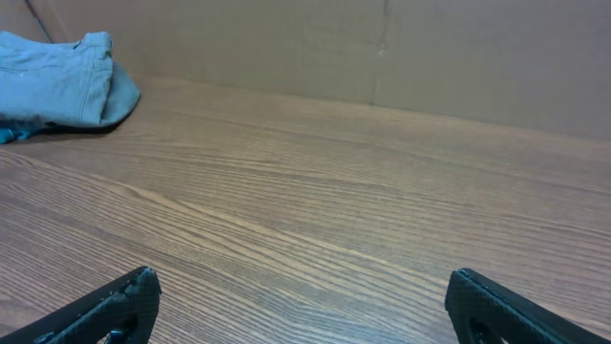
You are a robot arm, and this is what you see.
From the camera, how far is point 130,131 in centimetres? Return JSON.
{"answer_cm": 53.6}
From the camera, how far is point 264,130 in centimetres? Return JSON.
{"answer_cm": 53.5}
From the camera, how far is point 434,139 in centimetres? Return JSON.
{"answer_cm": 50.1}
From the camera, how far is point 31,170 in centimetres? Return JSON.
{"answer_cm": 44.1}
